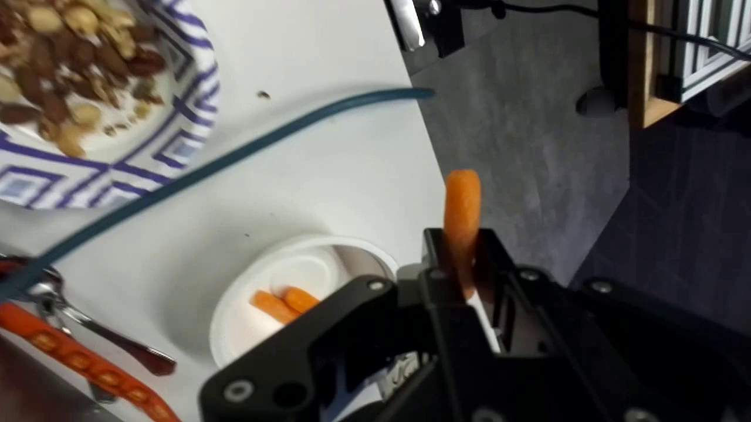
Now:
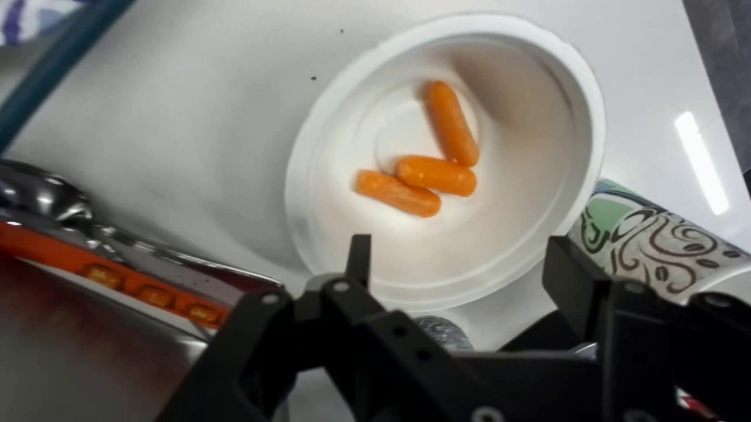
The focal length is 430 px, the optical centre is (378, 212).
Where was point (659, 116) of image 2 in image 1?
hidden
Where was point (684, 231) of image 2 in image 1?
hidden
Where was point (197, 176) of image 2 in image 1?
[146, 280]
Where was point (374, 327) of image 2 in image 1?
on the gripper
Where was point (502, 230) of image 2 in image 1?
hidden
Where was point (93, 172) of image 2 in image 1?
[72, 267]
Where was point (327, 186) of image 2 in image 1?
[236, 300]
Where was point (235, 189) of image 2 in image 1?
[169, 291]
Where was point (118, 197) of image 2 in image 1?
[82, 285]
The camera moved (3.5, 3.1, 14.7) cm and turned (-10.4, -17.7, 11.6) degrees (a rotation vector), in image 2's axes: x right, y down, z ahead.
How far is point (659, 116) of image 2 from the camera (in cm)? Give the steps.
Same point in image 1: hidden, so can't triangulate
Estimated depth ≈ 27.6 cm
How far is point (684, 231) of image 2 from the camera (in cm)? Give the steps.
Same point in image 1: hidden, so can't triangulate
Estimated depth ≈ 22.6 cm
